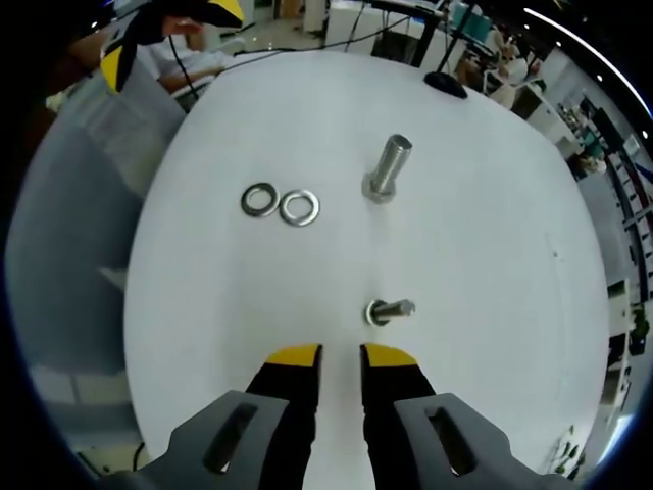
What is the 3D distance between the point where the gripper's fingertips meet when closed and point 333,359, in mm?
28

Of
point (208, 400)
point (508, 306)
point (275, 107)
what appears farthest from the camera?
point (275, 107)

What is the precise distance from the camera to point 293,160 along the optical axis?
19.9cm

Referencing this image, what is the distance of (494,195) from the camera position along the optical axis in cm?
22.8

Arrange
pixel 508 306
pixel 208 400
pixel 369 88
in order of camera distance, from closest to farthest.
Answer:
pixel 208 400, pixel 508 306, pixel 369 88

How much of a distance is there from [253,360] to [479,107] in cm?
59.7

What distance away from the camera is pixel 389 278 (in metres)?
0.171

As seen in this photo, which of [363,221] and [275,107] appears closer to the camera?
[363,221]

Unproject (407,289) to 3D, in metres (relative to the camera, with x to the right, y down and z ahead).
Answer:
(0.060, 0.033, 0.170)

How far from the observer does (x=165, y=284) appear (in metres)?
0.144

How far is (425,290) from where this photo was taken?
171mm

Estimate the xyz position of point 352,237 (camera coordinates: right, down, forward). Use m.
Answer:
(0.015, -0.010, 0.179)

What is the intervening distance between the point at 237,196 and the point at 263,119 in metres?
0.115

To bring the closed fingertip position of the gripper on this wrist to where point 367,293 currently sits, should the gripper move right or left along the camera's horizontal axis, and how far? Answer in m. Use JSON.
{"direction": "right", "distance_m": 0.022}

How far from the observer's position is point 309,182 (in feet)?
0.631

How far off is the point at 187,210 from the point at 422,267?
0.224 metres

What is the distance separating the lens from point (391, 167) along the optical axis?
15.8 centimetres

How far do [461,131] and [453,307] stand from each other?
28.3cm

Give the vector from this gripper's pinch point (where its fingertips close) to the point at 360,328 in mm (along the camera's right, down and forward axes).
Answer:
(16, -2, 29)

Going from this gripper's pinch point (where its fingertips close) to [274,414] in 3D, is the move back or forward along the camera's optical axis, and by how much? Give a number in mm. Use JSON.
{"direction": "back", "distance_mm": 78}

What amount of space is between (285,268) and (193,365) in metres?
0.114

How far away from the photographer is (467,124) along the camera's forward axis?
28.4cm

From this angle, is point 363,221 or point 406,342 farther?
point 363,221

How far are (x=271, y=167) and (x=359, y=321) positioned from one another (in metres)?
0.160

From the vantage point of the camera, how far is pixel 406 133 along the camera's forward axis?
0.239m

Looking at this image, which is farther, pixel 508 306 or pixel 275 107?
pixel 275 107

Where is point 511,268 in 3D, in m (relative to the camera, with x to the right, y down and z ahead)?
(0.211, 0.023, 0.193)
